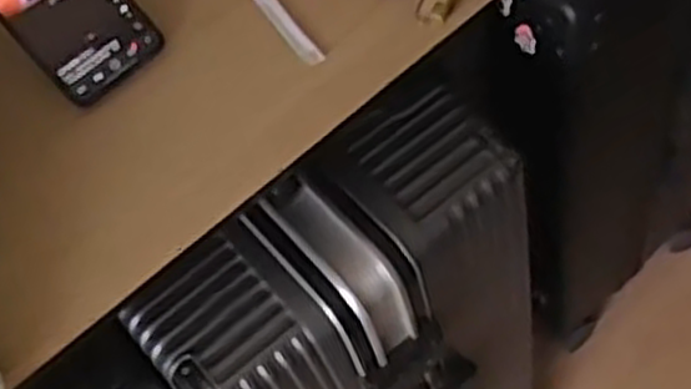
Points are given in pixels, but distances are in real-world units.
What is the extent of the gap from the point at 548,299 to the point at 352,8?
21.96 inches

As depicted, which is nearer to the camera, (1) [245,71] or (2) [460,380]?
(1) [245,71]

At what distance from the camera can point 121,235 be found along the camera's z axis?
63.3cm

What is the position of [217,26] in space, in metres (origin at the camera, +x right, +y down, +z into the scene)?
(-0.091, -0.120, 0.694)

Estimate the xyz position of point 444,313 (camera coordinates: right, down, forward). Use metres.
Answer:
(0.080, 0.096, 0.768)

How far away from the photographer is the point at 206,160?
2.129 ft

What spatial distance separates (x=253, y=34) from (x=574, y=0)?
9.36 inches

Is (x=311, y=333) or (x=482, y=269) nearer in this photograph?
(x=311, y=333)

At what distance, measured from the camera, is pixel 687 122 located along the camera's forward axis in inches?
37.43

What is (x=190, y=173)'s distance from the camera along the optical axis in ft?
2.12

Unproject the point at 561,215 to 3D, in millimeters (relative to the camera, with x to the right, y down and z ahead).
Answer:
(220, 21, 958)

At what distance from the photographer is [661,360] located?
121.0cm

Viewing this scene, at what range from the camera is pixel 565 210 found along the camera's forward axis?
3.118ft

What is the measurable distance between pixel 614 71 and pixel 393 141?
0.22 m

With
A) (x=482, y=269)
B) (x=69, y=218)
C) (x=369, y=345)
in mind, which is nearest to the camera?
(x=69, y=218)

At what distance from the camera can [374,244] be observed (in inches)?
26.75

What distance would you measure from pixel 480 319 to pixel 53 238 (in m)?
0.38

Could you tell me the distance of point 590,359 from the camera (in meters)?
1.24

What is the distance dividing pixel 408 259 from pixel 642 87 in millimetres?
320

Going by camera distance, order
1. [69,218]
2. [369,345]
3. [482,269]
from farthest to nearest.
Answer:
[482,269]
[369,345]
[69,218]

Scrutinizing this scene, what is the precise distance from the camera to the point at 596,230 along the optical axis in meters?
1.02

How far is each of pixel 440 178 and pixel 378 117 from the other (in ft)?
0.24

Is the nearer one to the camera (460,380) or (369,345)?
(369,345)
